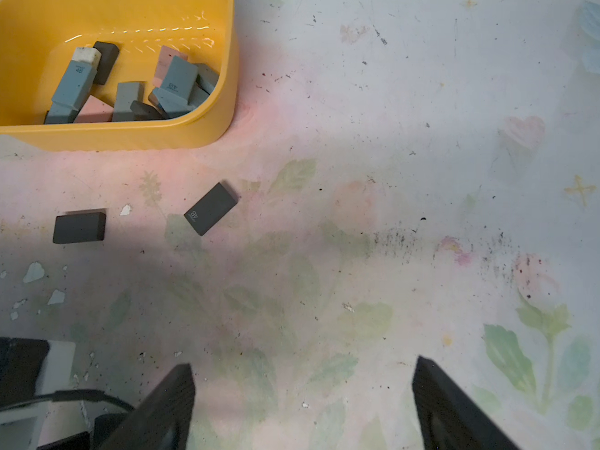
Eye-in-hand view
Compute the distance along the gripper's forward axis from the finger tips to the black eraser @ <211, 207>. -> around 19.1 centimeters
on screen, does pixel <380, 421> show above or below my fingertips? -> below
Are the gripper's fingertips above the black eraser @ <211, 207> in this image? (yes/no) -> no
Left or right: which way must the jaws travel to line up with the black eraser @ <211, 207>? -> left
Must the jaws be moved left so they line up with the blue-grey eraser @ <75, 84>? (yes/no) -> yes
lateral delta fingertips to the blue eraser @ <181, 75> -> left: 10.9 centimeters
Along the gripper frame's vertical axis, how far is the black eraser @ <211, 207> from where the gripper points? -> down: 4.8 centimeters
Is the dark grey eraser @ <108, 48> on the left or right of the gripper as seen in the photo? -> left
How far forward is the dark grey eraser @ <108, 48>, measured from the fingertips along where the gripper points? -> around 31.0 centimeters
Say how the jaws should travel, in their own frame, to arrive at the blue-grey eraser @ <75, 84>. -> left: 22.5 centimeters, up: 4.7 centimeters, forward: 26.0 centimeters
